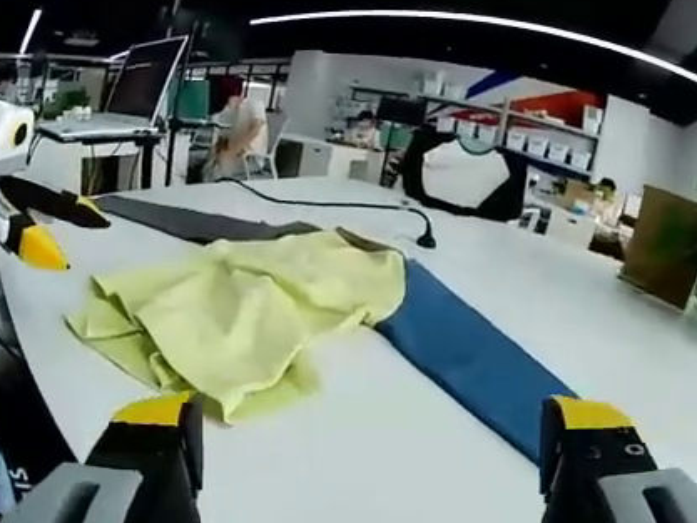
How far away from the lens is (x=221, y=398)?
0.186m

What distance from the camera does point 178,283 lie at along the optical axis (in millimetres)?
304

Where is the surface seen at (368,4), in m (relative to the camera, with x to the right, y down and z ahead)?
(0.213, -3.466, 3.830)

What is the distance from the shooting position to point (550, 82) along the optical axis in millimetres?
4025

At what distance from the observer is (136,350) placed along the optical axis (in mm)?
222

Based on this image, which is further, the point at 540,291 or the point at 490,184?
the point at 490,184

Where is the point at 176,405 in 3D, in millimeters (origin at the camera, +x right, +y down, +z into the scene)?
(-55, 46, 96)

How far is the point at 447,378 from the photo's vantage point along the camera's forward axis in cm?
26.4

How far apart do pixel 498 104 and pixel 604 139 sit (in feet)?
5.473

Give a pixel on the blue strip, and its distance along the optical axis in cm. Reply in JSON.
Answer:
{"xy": [468, 360], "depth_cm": 29.4}

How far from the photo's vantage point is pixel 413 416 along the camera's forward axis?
0.737ft

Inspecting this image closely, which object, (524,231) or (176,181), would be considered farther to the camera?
(176,181)

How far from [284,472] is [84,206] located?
0.319 meters

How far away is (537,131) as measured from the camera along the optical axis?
4226mm

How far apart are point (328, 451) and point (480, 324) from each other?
0.789 feet

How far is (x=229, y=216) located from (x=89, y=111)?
93.64 inches

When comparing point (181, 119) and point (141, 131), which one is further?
point (181, 119)

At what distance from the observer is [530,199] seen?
2779mm
